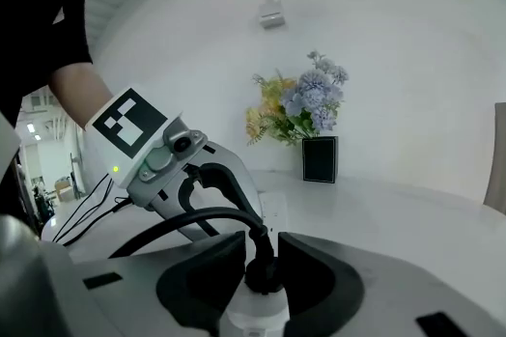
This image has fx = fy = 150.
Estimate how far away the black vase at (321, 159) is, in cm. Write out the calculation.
Real size ≈ 9.2 cm
Endpoints: (302, 159), (337, 159)
Apparent size = 337 − 302 = 35 px
Distance from the camera = focal length × real size ÷ apparent size = 150 × 9.2 ÷ 35 = 39.4 cm
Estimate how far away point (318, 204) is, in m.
0.283
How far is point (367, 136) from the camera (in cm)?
40.7
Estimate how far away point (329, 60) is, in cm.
26.9
